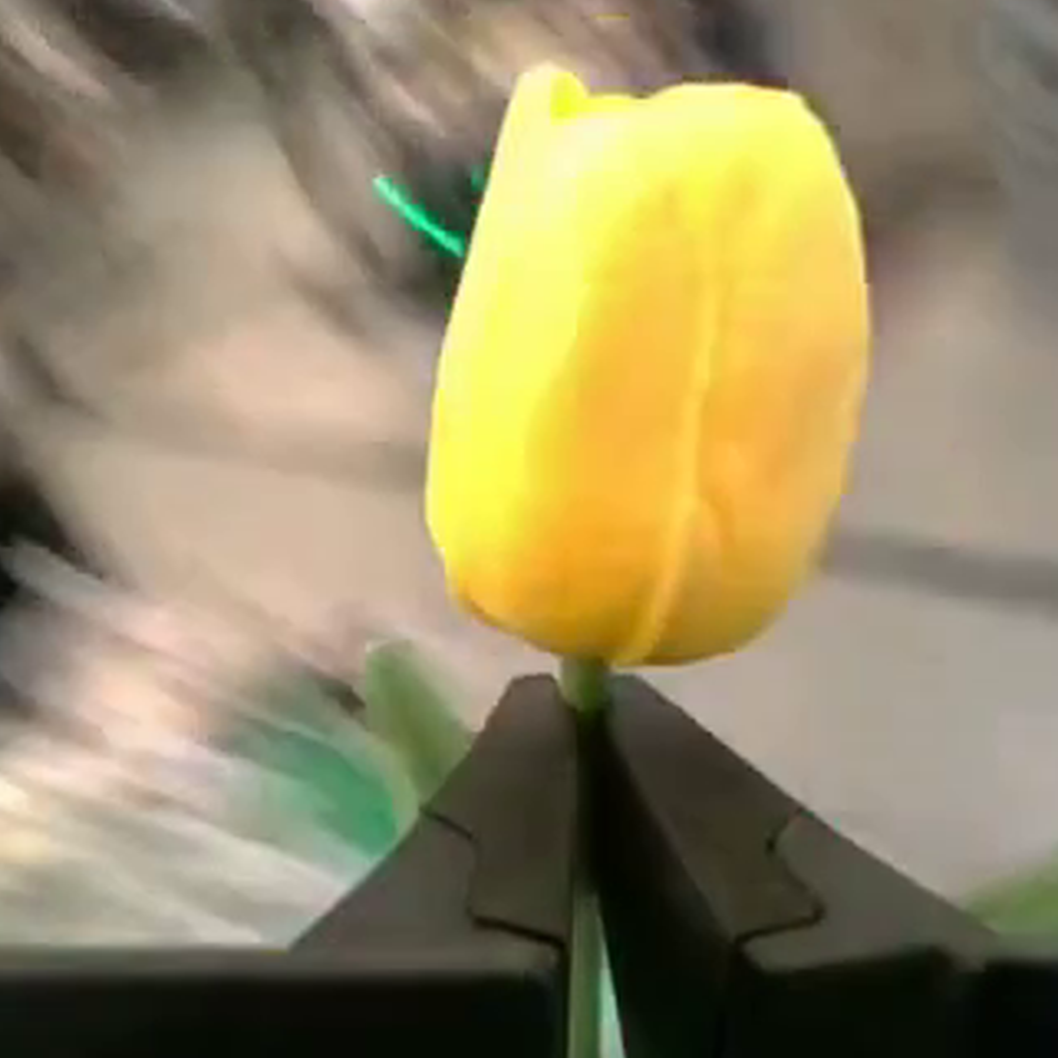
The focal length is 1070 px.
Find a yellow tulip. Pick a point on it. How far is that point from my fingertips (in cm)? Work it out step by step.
Where the fingertips would meet: pixel (574, 732), depth ≈ 10.9 cm
Yellow tulip: pixel (650, 390), depth ≈ 8.6 cm
Ahead = object depth − fingertip depth = 8.6 − 10.9 = -2.3 cm
Right of the fingertips ≈ 0.4 cm
Down from the fingertips ≈ -3.1 cm
Distance = √(ahead² + right² + down²) = √((-2.3)² + 0.4² + (-3.1)²) = 3.9 cm
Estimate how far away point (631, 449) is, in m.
0.087
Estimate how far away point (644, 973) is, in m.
0.080
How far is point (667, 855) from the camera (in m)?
0.072
